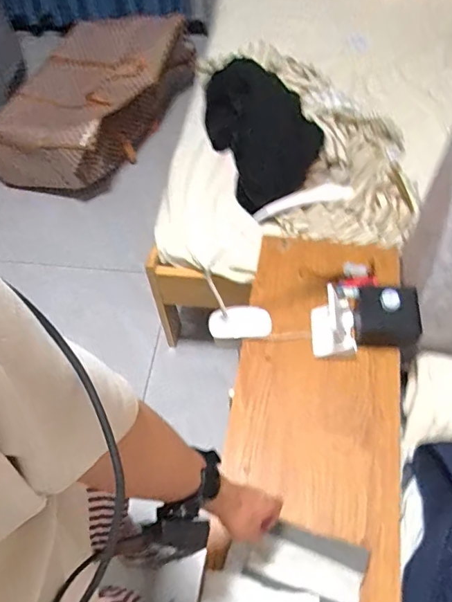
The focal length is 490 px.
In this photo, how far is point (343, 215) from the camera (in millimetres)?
1234

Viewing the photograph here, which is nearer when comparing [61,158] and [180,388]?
[180,388]

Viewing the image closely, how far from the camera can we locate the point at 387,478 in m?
0.803

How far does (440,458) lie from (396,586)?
0.281 meters

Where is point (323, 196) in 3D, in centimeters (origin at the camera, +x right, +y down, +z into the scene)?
(15.7, -16.6, 79.1)

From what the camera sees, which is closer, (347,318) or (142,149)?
(347,318)

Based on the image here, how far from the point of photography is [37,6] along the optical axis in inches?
90.60

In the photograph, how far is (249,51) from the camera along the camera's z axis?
4.731 feet

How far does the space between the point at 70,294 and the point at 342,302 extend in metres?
1.338

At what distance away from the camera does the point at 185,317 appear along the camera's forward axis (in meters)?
1.676

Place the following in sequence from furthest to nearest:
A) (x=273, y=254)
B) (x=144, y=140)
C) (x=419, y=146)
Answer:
(x=144, y=140) → (x=419, y=146) → (x=273, y=254)

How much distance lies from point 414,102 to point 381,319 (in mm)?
1273

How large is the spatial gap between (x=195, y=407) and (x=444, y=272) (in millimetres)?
976

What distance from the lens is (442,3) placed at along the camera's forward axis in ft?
6.015

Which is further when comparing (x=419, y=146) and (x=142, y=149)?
(x=142, y=149)

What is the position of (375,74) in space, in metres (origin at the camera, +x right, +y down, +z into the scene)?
(0.544, -0.821, 1.820)

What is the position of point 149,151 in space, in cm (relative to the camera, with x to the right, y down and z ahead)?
(-33.6, -65.7, 220.0)

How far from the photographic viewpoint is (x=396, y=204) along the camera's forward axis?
1292 millimetres

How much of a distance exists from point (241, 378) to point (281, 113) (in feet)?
2.563

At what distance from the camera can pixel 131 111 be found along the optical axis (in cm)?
208.9

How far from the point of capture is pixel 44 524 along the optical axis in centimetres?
37.2

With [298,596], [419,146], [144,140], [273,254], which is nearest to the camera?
[298,596]

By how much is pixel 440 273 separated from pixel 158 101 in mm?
1668
